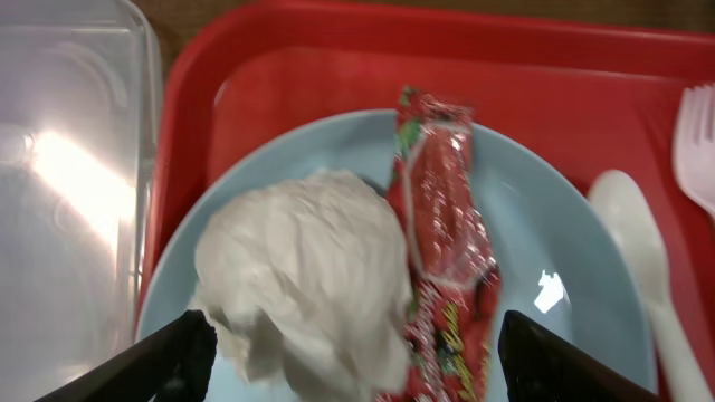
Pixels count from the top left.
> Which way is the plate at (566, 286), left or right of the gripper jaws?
The side of the gripper that the plate is on is the right.
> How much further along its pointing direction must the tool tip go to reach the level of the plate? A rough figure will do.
The forward distance from the fingertips along the gripper's axis to the plate is 5 cm.
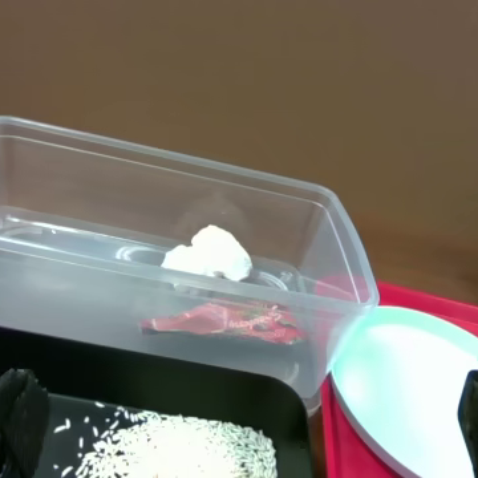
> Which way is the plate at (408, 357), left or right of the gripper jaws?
The side of the gripper that the plate is on is the right.
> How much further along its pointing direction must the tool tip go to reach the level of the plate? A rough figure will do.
The forward distance from the fingertips along the gripper's axis to the plate is 23 cm.
